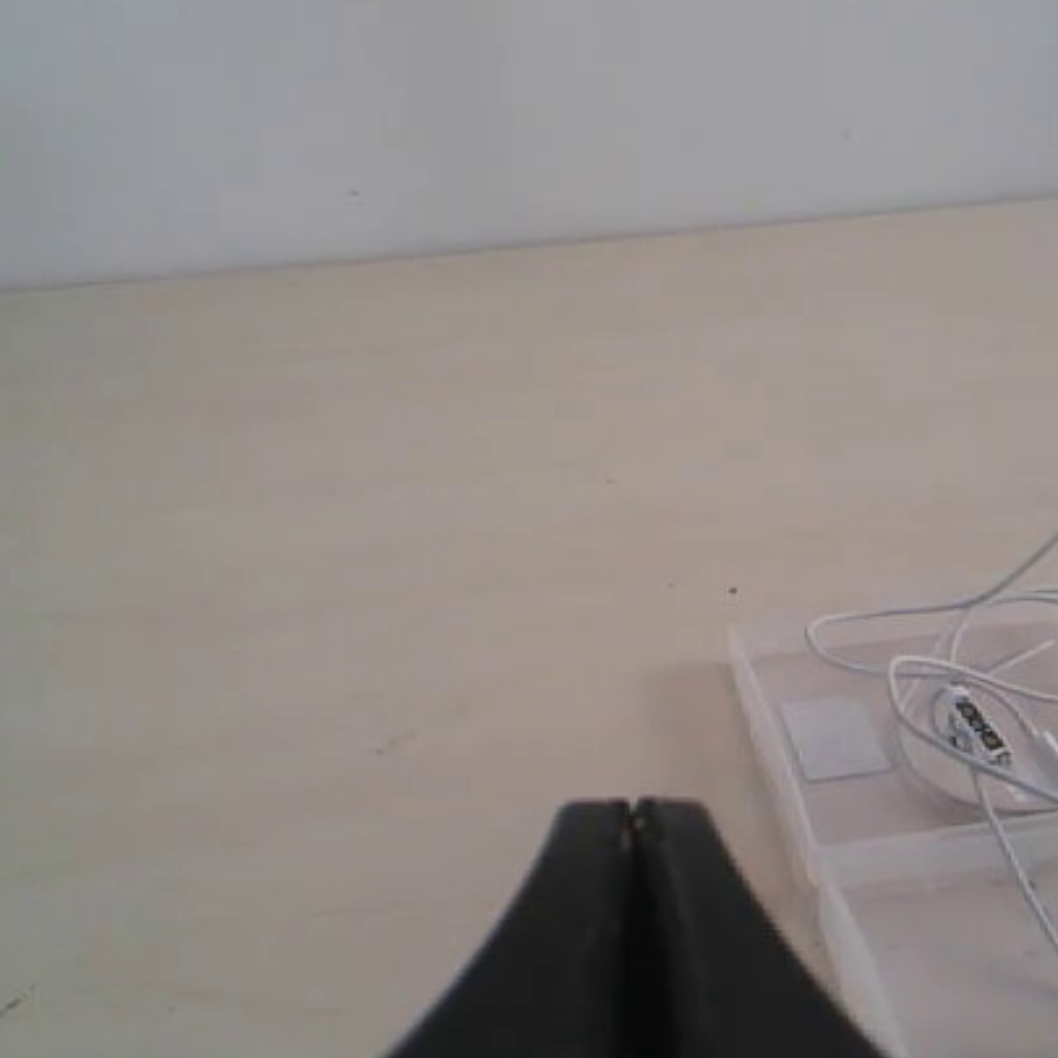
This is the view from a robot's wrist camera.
When adding a border on one side to centre the inline remote, which side is left without a border, right or left?
Left.
Pulling the inline remote toward the side edge of the photo it's closest to: right or left?
Right.
